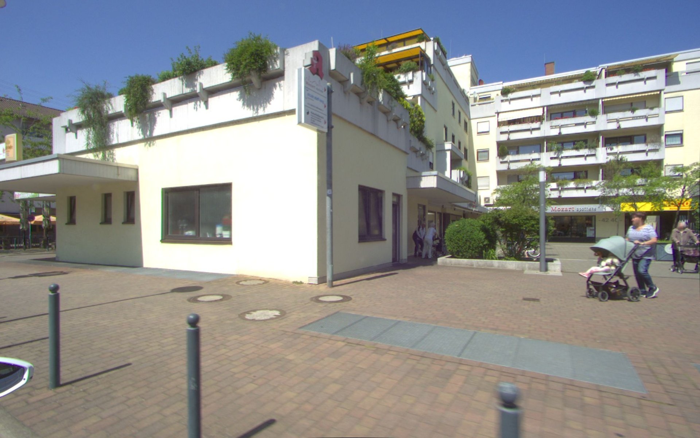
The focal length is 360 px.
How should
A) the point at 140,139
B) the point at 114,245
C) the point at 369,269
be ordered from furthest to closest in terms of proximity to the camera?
1. the point at 114,245
2. the point at 140,139
3. the point at 369,269

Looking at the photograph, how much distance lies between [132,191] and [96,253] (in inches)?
109

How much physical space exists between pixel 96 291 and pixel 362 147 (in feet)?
23.3

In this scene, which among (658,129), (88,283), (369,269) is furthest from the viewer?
(658,129)

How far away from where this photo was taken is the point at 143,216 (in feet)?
36.6

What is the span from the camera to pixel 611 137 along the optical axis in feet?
103

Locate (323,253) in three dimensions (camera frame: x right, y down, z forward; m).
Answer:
(-0.62, 0.63, 8.29)

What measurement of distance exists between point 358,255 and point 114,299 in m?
5.64

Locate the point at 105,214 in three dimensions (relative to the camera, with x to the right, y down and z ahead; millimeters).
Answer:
(-8458, -370, 12355)

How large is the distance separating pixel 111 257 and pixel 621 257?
46.0 ft

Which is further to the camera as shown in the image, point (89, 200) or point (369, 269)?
point (89, 200)

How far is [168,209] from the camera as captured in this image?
10738mm

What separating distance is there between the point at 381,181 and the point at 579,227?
32.0m

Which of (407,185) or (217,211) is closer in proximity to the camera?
(217,211)

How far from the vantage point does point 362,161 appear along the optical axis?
10082 mm

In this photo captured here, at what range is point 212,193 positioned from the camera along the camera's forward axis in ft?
32.2

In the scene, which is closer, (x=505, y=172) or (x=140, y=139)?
(x=140, y=139)

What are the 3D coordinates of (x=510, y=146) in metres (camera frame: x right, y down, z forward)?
(15.78, -7.51, 35.23)

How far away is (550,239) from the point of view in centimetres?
1160

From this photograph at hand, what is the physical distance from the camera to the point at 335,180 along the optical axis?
8772mm

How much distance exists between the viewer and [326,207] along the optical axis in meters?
8.39

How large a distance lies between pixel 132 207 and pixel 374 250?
8.05 m

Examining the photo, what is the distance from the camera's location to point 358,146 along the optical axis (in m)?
9.86
